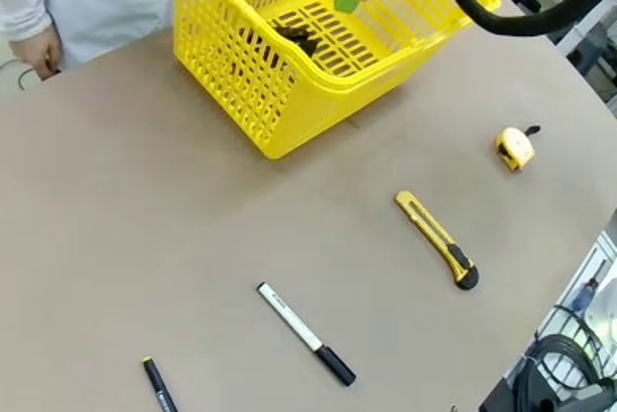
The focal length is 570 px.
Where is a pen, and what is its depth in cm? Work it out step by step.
Location: (325, 352)
Opposite edges: (258, 286), (352, 382)
Size in pixels = √((352 − 258)² + (382 − 286)²) = 134 px
True size ≈ 13.7 cm
Depth = focal length × true size / size in pixels = 570 × 13.7 / 134 = 58.3 cm
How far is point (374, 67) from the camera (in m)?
0.484
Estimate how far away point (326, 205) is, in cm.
64.6
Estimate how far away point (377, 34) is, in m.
0.752
